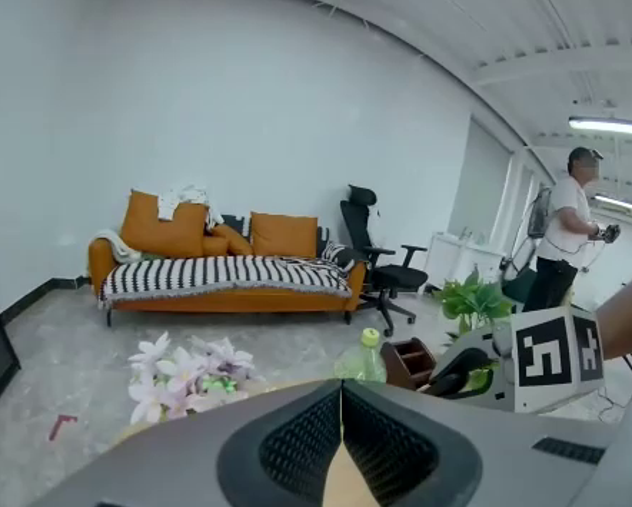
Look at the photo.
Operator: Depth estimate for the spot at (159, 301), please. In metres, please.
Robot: 1.082
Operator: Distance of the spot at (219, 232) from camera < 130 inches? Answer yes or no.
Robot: Yes.
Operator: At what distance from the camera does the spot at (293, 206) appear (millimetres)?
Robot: 1847
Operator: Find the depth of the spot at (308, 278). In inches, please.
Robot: 54.7
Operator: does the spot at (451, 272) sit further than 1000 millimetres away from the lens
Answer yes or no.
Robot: Yes.
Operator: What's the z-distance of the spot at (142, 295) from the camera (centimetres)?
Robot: 102.8
